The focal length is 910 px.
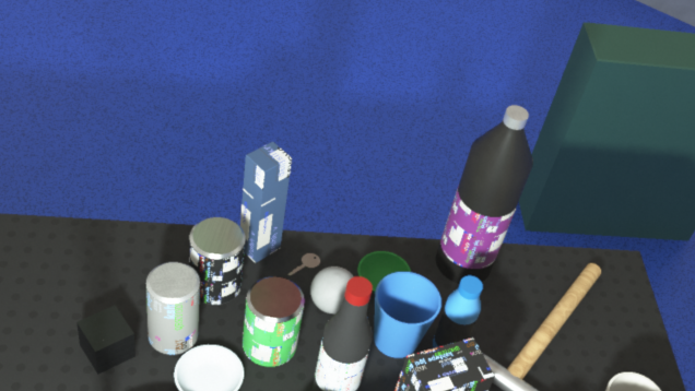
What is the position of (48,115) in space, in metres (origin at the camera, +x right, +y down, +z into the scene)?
(-0.917, -0.246, 2.846)

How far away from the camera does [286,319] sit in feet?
3.81

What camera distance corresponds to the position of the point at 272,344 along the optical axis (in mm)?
1192

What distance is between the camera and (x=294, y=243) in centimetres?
139.0

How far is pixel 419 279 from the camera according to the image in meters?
1.25

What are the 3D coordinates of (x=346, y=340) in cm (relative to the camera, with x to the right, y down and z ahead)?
(-0.1, 17.3, 109.3)

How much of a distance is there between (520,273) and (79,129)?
1.81 metres

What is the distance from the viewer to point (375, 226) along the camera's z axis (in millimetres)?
2713

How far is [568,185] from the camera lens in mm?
2637

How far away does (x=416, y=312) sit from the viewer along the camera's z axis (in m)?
1.29

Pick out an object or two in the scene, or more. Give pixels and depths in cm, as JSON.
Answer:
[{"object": "ball", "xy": [330, 288], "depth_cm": 126.4}, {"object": "cup", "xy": [405, 307], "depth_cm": 129.2}, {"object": "can", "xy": [173, 307], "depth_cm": 114.8}]

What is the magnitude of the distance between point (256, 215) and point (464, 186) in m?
0.29

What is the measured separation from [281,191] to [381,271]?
20.9 centimetres

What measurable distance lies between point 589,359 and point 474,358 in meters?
0.30

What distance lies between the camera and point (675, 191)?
8.777ft
